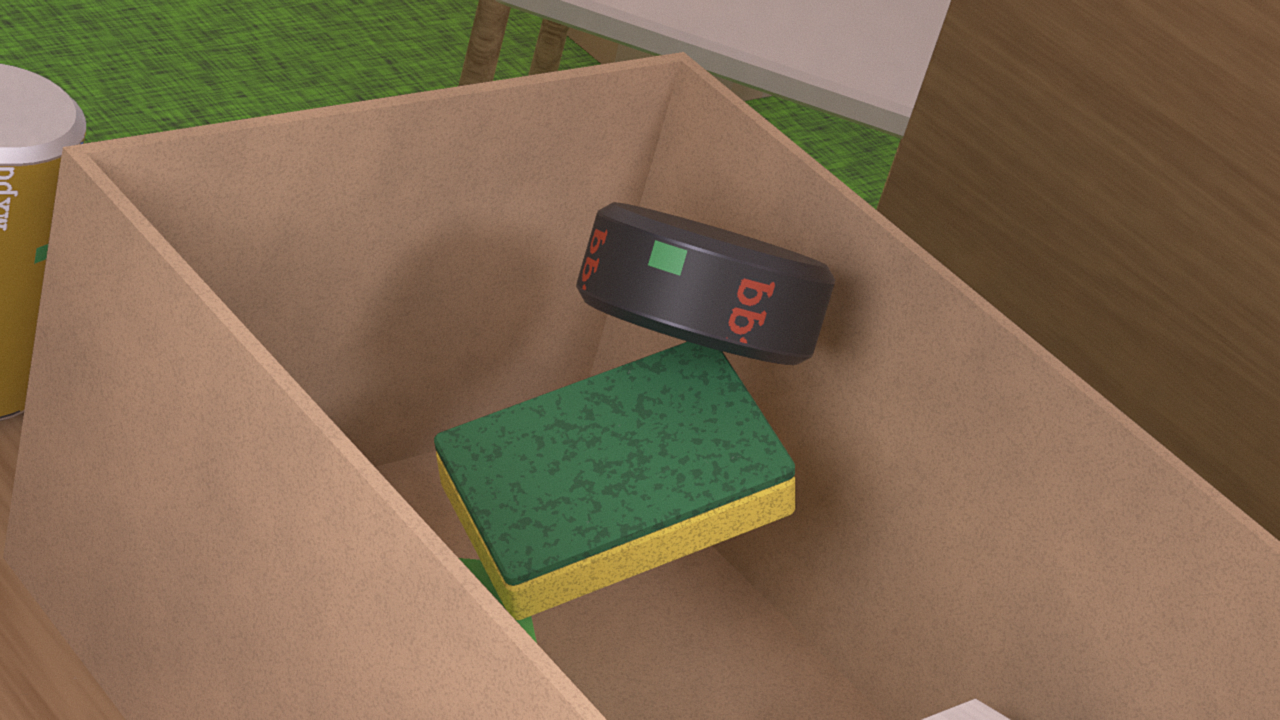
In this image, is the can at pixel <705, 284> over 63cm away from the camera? Yes
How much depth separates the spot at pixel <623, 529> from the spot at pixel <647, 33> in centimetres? By about 133.4cm.
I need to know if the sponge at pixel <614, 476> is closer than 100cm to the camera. Yes
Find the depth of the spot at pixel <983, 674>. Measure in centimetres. I'd say 92.1cm.
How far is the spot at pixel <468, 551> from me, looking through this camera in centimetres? Approximately 98.4cm.
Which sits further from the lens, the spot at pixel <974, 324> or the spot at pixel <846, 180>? The spot at pixel <846, 180>, I'd say.
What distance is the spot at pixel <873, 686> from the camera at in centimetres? 96.7cm, roughly.
